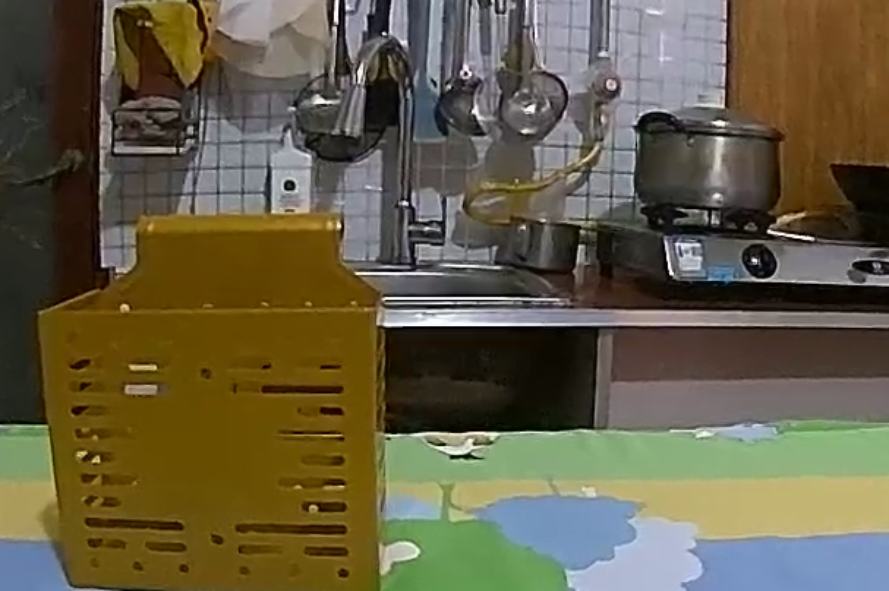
The estimated width of the pot at pixel (694, 158) is 0.2 m.
From the look of it, the yellow perforated utensil holder at pixel (214, 389) is 0.4 m from the camera.
